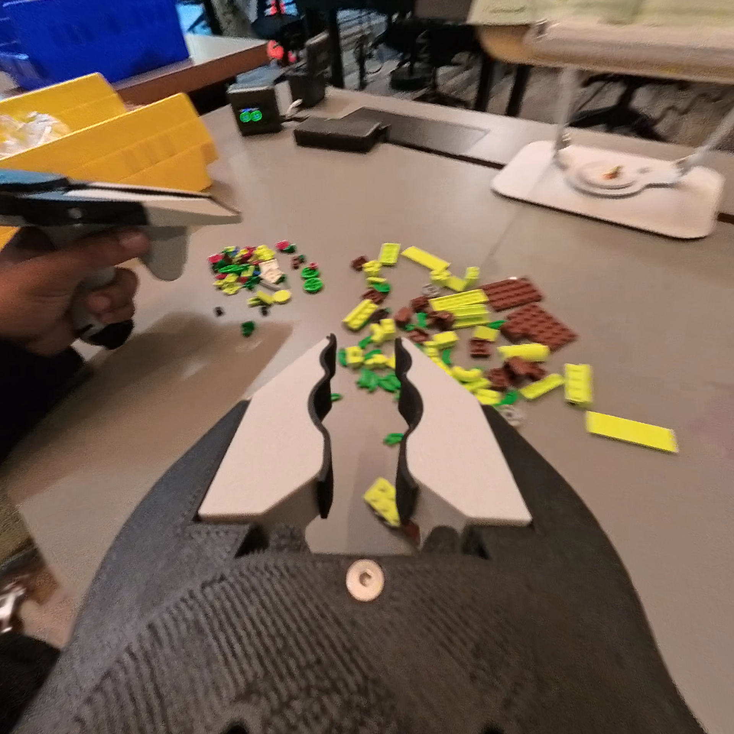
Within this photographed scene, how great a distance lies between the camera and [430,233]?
1.138 ft

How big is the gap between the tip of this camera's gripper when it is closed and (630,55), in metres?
0.32

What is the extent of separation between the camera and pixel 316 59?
548 millimetres

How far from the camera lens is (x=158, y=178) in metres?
0.38

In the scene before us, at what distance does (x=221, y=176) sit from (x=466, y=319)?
43.4cm

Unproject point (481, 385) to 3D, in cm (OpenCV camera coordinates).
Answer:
(8.4, 1.3, 22.6)

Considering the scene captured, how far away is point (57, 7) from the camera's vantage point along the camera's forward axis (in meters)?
0.46

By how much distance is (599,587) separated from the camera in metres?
0.05

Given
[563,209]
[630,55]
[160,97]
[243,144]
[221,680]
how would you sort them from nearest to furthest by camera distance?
[221,680] → [630,55] → [563,209] → [243,144] → [160,97]

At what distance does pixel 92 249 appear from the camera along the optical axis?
203 mm

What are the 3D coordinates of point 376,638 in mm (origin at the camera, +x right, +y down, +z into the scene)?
(1, 39, 44)

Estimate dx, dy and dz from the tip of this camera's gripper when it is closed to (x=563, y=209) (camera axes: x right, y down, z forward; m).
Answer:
(0.223, -0.164, 0.196)

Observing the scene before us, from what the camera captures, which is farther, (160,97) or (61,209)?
(160,97)

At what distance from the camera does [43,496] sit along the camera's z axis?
0.21 meters

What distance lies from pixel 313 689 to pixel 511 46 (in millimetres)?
446

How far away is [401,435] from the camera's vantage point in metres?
0.21

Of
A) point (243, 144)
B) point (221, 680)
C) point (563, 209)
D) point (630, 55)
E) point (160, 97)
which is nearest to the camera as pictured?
point (221, 680)

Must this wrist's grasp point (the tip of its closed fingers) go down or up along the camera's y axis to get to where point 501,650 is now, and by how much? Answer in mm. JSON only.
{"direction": "down", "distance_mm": 54}

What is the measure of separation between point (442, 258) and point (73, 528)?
36.4cm

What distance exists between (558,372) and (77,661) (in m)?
0.27

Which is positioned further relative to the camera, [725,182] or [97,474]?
[725,182]

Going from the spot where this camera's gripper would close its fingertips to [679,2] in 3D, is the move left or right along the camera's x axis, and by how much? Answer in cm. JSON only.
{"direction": "right", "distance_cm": 22.6}

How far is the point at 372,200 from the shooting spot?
39.6 cm

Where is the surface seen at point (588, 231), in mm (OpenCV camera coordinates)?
(238, -145, 331)

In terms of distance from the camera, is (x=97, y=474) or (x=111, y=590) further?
(x=97, y=474)

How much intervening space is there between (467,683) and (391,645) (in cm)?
1.0

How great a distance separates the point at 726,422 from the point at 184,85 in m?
0.91
